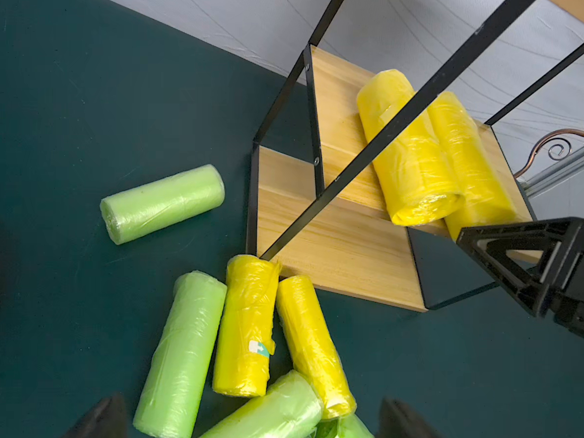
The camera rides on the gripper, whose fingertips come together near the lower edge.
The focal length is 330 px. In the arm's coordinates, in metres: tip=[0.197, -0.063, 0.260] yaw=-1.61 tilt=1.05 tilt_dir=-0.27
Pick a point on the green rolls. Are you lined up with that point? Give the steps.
Green rolls: pixel (182, 355)
Spot straight below the gripper: (152, 436)
Error right in the picture ~ 0.017 m
Error up in the picture ~ 0.061 m
Picture right, in the arm's axes = (cos(yaw), sin(yaw)) = (cos(-1.61), sin(-1.61)) = (-0.039, -0.999)
Picture up, in the arm's axes = (-sin(yaw), cos(yaw)) = (0.999, -0.039)
Move = error right * picture right + error up * picture up = 0.017 * (-0.039, -0.999) + 0.061 * (0.999, -0.039) = (0.060, -0.019) m
New position = tip + move = (0.197, -0.063) + (0.060, -0.019) = (0.257, -0.082) m
Length of the move = sqrt(0.060**2 + (-0.019)**2) = 0.063 m
Lined up (within 0.02 m)? 0.063 >= 0.02, so no
